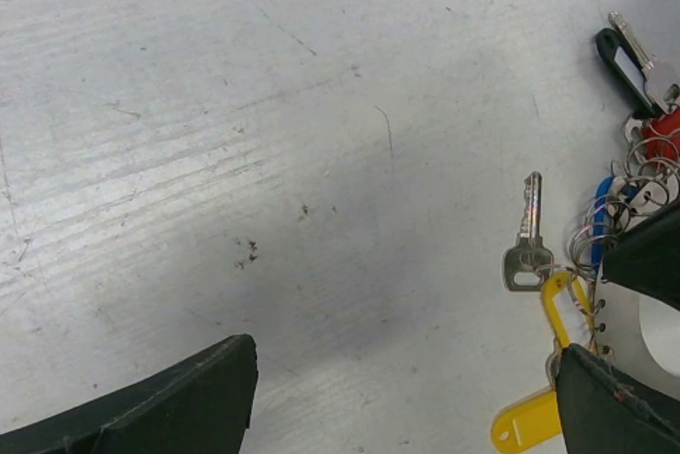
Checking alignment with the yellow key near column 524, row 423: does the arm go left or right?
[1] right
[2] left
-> [1]
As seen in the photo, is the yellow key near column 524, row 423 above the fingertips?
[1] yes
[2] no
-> [2]
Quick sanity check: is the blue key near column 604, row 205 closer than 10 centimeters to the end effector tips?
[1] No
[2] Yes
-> [1]
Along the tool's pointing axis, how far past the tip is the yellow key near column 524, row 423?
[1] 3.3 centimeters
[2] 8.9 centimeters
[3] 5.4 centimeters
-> [1]
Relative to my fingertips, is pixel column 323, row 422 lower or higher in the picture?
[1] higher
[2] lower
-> [2]
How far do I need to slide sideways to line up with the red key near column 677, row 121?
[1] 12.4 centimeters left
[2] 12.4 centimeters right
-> [2]
